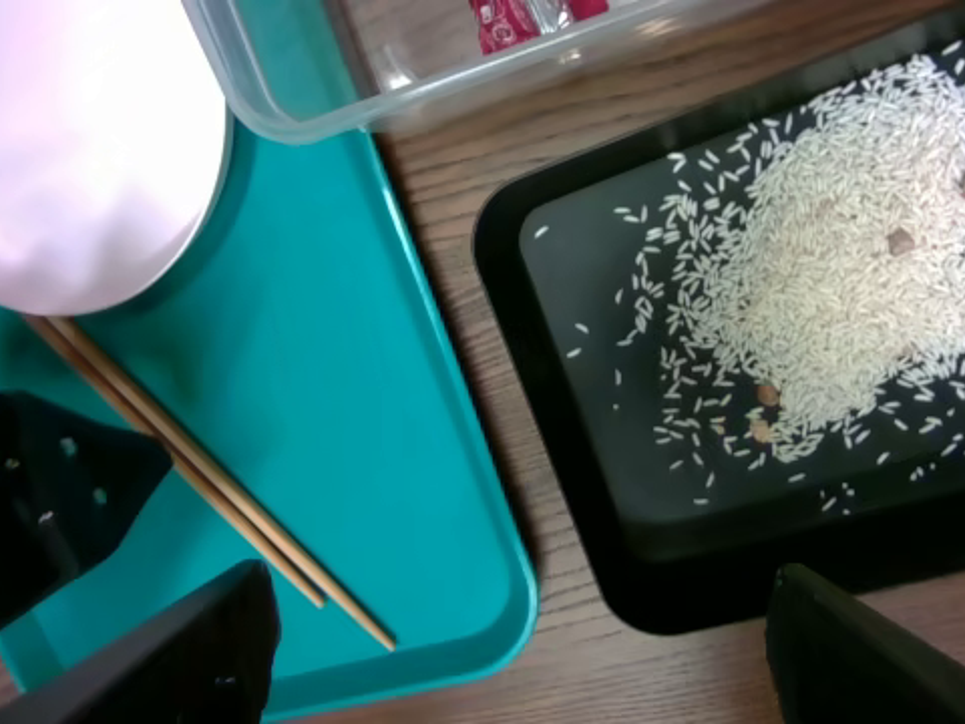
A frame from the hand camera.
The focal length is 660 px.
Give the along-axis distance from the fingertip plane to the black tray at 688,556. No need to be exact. 0.16 m
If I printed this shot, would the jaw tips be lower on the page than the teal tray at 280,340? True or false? True
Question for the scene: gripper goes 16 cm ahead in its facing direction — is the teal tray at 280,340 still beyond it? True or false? True
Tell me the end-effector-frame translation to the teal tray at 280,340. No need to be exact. 0.11 m to the left; 0.05 m down; 0.20 m forward
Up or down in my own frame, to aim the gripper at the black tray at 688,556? Down
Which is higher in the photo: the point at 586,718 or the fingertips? The fingertips
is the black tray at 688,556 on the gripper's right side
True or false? True
